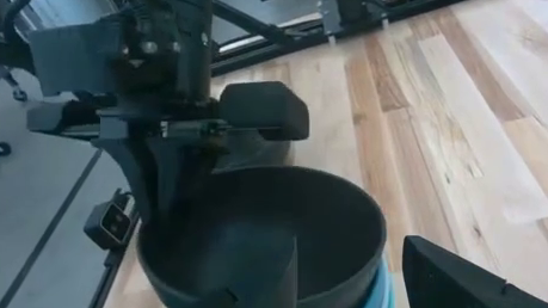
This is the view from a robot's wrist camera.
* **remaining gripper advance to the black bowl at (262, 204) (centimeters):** 18.9
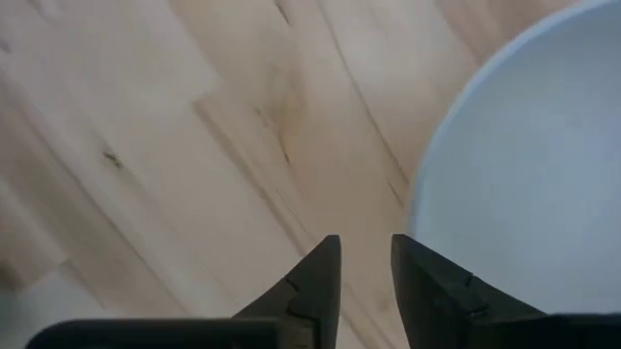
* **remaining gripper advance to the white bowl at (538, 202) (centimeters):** 6.7
